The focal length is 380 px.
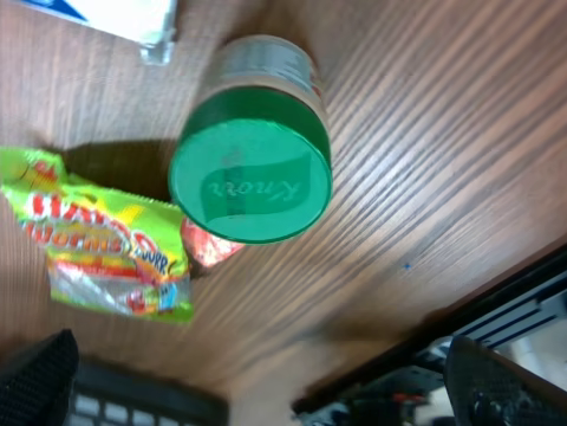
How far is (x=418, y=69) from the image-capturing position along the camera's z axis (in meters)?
0.204

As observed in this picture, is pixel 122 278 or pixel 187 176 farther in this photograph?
pixel 122 278

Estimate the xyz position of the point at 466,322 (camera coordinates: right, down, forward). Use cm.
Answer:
(16.5, 9.9, 35.5)

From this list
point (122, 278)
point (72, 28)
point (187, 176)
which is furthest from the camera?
point (122, 278)

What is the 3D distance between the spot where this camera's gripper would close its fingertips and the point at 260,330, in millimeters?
318

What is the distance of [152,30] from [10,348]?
0.475m

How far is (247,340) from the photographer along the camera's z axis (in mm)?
415

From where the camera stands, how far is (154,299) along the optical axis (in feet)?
0.935

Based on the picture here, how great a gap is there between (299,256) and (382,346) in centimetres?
17.5

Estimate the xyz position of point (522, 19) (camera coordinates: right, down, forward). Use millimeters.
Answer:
(113, -92, 187)

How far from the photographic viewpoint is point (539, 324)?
344mm

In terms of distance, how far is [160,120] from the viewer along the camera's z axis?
227 millimetres

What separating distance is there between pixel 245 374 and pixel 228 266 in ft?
0.711

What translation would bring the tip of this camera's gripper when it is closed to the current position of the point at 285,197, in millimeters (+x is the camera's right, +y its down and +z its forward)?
(6, -41, 61)

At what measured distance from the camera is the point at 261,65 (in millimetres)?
158

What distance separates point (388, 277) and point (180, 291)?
0.173 m

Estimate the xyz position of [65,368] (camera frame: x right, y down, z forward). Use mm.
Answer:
(-51, 37, 87)

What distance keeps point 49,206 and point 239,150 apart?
7.01 inches

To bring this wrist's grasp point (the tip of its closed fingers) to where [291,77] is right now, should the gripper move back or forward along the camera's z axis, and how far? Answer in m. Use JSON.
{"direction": "forward", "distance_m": 0.062}

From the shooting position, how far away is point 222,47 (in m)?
0.194

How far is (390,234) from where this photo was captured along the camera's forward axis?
0.293 meters

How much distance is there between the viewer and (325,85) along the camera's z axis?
0.695 ft

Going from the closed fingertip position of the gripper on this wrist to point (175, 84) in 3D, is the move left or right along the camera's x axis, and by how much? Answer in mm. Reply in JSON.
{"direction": "left", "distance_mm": 55}

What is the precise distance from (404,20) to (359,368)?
1.257 feet

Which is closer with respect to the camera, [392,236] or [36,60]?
[36,60]

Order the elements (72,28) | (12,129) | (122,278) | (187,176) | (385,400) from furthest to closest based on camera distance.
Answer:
(385,400)
(122,278)
(12,129)
(72,28)
(187,176)

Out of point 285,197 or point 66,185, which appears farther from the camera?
point 66,185
